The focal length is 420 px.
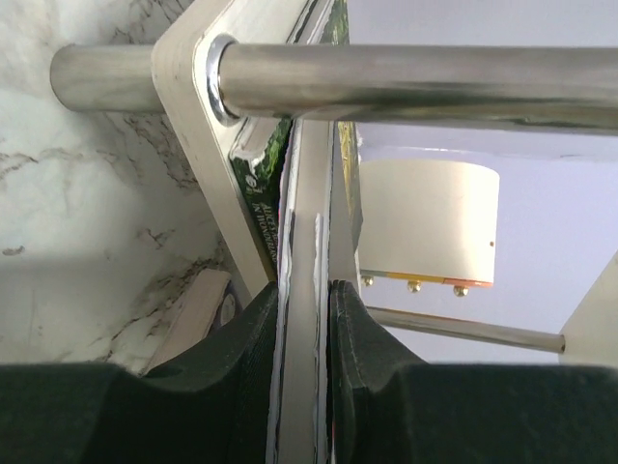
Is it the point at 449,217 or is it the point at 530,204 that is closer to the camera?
the point at 449,217

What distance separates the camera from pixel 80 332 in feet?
0.60

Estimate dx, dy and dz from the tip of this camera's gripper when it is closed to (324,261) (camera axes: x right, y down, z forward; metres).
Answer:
(0.006, -0.011, -0.017)

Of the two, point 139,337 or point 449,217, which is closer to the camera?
point 139,337

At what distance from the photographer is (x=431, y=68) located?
0.12 meters

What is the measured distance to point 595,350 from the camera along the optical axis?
432 mm

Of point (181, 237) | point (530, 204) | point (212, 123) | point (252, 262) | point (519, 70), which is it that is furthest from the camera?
point (530, 204)

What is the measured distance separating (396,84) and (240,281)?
200mm

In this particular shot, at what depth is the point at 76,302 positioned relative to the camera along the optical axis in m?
0.18

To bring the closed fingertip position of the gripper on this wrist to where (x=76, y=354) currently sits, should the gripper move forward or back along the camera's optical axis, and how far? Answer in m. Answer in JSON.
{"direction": "forward", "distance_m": 0.034}

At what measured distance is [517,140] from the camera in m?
0.77

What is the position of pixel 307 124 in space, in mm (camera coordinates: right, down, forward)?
(0, -42, 163)

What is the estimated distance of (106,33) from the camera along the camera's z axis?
0.18 m

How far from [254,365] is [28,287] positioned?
0.12 metres

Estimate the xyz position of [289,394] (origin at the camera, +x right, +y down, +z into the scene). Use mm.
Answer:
(-5, 43, 110)

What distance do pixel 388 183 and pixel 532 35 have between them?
251mm

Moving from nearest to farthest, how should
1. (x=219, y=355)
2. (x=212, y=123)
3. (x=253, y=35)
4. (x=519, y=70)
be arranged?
(x=219, y=355), (x=519, y=70), (x=212, y=123), (x=253, y=35)

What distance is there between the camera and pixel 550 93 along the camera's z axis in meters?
0.12

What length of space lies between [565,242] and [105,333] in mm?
862

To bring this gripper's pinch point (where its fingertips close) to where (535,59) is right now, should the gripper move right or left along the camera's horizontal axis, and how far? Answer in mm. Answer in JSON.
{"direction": "right", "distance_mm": 66}

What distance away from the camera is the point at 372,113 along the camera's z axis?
0.448 feet

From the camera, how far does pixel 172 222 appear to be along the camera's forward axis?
242mm

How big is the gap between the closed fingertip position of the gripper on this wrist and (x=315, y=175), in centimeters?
4.1

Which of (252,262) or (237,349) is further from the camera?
(252,262)

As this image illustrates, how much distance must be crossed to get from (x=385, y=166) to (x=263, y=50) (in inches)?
19.48

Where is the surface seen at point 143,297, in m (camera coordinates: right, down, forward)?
(-0.087, 0.034, 0.223)

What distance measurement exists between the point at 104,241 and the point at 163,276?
0.05m
